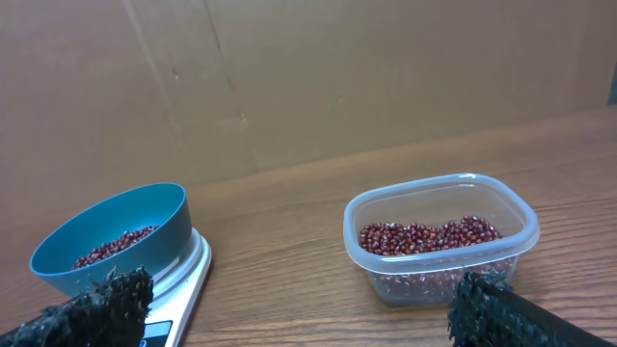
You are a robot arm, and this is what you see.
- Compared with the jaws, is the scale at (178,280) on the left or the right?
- It's left for the scale at (178,280).
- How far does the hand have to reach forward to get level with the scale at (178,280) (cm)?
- About 19.6 cm along the axis.
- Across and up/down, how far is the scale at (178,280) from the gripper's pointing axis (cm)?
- It's 14.5 cm to the left and 18.5 cm down in the gripper's frame.
